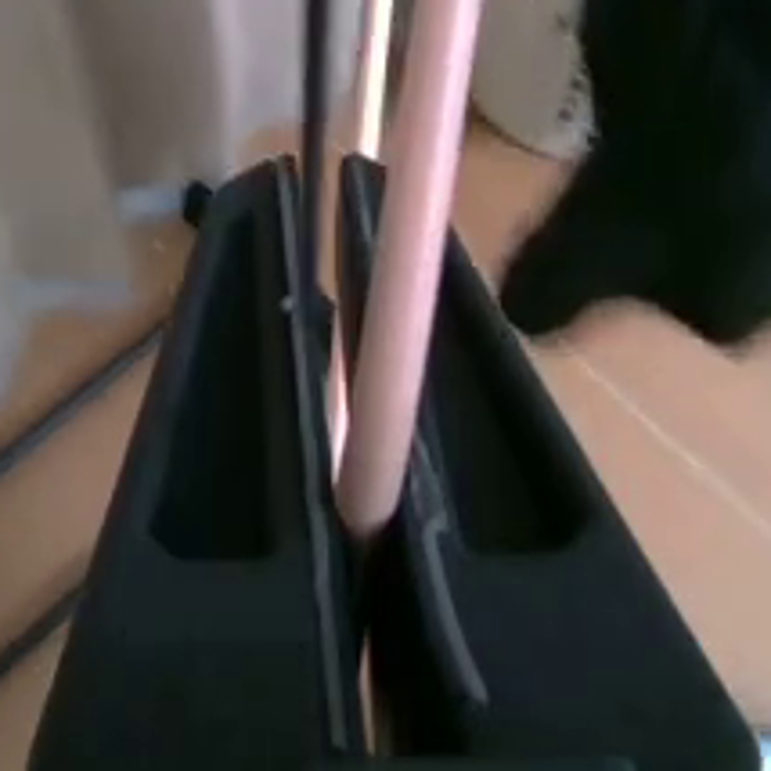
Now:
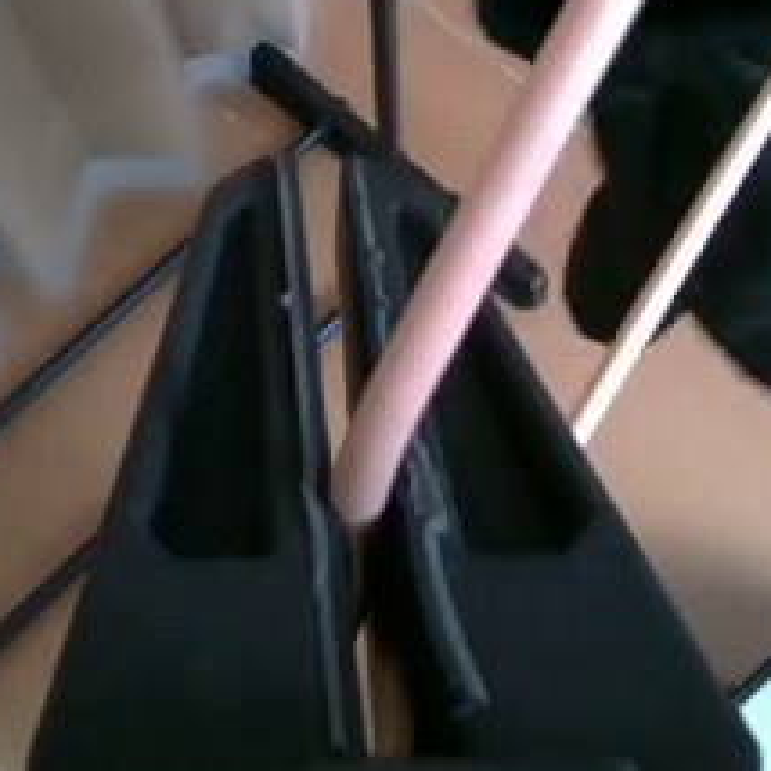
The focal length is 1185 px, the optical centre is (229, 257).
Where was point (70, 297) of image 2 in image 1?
[1, 411]
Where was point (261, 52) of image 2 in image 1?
[193, 189]
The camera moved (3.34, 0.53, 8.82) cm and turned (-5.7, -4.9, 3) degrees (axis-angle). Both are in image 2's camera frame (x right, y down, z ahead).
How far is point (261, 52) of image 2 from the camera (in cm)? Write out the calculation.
In image 1: (193, 189)
Lens distortion: small
Corrected for the turn = (193, 189) rotated by (5.7, 4.9, -3) degrees = (288, 69)
Shift in x = 288 - 261 = 27 px
Pixels from centre = 288 - 229 = 59 px
Depth = (focal length · move right - pixels from centre · move ahead) / shift = (1185 · 3.34 - 59 · 8.82) / 27 = (3957.9 - 520.38) / 27 = 3437.52 / 27 = 127.3 cm
